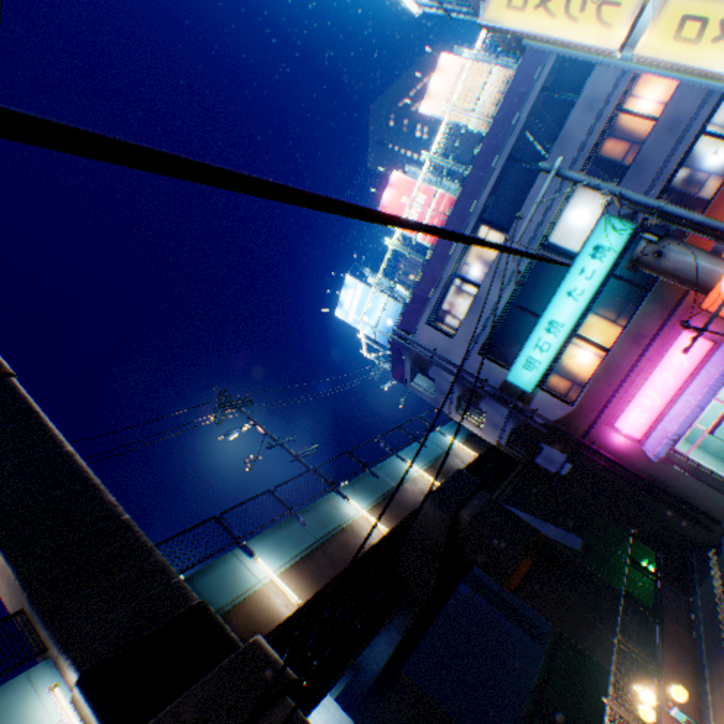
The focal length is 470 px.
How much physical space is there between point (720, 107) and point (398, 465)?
18209 mm

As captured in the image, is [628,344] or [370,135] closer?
[628,344]

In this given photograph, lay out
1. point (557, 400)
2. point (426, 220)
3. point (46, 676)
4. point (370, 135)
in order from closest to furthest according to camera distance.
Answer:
point (46, 676)
point (557, 400)
point (426, 220)
point (370, 135)

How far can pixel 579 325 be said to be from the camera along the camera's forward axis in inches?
819

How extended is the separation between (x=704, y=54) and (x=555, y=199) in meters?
13.4

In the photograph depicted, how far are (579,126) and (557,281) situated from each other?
6.11 meters

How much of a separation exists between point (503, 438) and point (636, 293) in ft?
29.0

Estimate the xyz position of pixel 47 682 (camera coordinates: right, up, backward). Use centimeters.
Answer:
(-637, -648, -896)

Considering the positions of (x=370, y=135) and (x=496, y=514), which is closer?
(x=496, y=514)

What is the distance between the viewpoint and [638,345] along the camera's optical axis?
19.2 meters

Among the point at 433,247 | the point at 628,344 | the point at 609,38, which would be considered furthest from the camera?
the point at 433,247

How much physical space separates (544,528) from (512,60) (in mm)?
43343

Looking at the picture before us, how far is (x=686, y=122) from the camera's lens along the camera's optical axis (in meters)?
17.8

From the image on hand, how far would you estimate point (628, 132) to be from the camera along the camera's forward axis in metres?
19.2

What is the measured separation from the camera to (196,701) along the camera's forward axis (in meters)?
9.12

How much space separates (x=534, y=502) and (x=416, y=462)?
29650mm

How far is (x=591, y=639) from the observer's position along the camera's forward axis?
17043 millimetres

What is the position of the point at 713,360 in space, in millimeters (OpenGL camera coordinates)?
(12873, 44, -18209)

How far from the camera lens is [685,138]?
58.5 feet

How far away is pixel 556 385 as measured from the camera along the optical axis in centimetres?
2156

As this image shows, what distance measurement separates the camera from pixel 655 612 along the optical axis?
15.7 metres

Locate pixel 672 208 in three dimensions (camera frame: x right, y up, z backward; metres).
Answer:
(6.43, 3.20, -10.28)

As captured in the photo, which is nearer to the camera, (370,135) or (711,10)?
(711,10)
